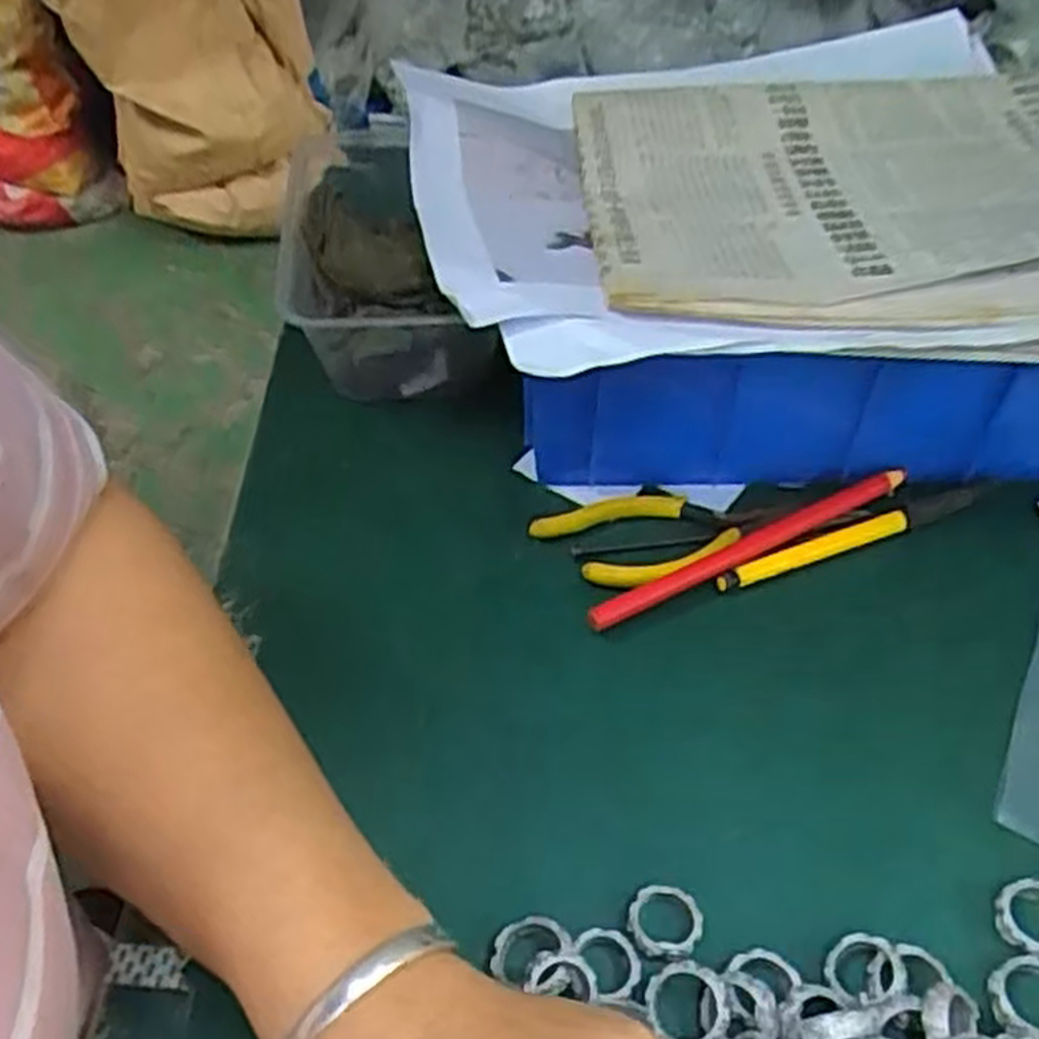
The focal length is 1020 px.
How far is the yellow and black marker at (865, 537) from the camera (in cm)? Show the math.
Edges: (716, 585), (987, 487)
Physical size parallel to the image plane ≈ 12.2 cm
Size in the image = sqrt((987 - 716)^2 + (585 - 487)^2) = 288 px
Distance from the camera = focal length * physical size / size in the image = 1020 * 12.2 / 288 = 43.2 cm
